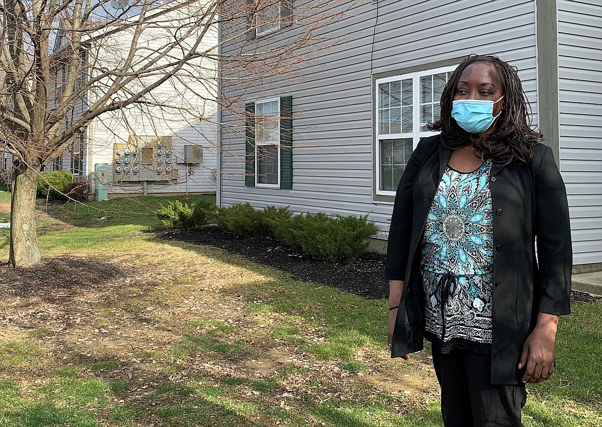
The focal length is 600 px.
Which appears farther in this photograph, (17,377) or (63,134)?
(63,134)

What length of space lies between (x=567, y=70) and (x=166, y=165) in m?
17.5

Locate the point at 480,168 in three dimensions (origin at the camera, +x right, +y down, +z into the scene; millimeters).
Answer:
(670, -169, 2230)

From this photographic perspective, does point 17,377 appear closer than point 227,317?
Yes

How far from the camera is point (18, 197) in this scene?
787cm

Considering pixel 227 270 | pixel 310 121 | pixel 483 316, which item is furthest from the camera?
pixel 310 121

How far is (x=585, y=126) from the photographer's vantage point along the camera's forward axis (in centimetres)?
703

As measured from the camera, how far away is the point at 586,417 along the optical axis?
3.54 meters

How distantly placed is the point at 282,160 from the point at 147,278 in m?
4.40

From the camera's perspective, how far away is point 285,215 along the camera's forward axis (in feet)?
34.4

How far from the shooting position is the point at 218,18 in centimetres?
798

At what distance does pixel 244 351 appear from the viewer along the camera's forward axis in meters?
4.96

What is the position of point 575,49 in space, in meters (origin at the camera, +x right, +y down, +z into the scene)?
(3.18, -1.90, 6.93)

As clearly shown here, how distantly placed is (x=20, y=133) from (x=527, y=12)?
6.46m

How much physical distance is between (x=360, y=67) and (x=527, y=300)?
7950 millimetres

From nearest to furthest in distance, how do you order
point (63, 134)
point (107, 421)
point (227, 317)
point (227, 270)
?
point (107, 421) → point (227, 317) → point (63, 134) → point (227, 270)

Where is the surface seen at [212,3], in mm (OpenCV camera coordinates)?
(-908, -2145, 6117)

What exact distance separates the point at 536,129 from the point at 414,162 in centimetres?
494

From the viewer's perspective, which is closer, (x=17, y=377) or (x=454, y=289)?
(x=454, y=289)

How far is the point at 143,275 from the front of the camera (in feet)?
27.2

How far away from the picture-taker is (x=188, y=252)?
10.2 metres

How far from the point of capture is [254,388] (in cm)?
413

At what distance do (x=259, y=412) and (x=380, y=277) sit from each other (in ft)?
14.1
